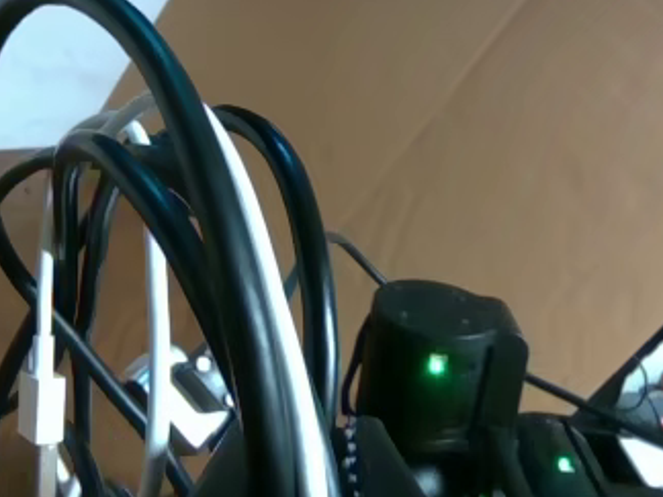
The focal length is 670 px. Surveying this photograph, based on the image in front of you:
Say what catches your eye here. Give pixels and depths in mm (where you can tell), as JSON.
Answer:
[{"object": "cables", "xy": [164, 301]}, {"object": "brown cardboard panel", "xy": [571, 97], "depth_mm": 853}, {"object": "white plug", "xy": [41, 403]}]

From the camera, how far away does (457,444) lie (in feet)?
1.015

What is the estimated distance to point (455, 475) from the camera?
1.044 feet

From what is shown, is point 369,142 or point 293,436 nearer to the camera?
point 293,436

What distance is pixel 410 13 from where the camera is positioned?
883 millimetres

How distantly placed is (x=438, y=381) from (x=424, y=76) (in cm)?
68.0

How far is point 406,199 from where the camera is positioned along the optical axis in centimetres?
93.2

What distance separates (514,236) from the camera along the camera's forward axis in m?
0.903

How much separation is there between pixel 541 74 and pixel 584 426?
613 mm

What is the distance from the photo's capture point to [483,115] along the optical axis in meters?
0.885

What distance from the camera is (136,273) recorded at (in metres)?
0.867

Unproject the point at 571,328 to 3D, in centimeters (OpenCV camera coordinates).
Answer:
(32.1, 10.6, 90.6)

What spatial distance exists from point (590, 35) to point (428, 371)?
69.9cm

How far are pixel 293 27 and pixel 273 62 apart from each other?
2.24 inches

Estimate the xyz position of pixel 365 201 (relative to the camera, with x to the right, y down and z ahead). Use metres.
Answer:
(0.047, -0.068, 0.948)

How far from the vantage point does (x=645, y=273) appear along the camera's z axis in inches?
34.21

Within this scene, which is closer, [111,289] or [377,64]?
[111,289]

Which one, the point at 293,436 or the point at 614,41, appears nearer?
the point at 293,436
